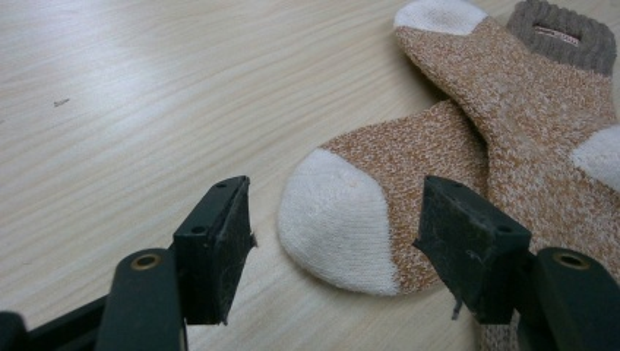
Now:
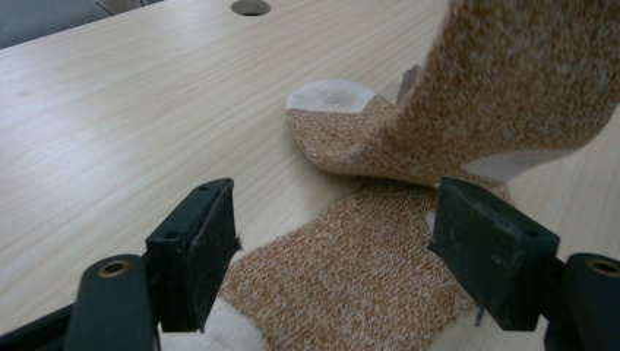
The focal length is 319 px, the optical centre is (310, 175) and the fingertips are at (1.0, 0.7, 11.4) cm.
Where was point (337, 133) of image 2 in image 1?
[452, 49]
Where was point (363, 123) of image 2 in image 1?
[477, 44]
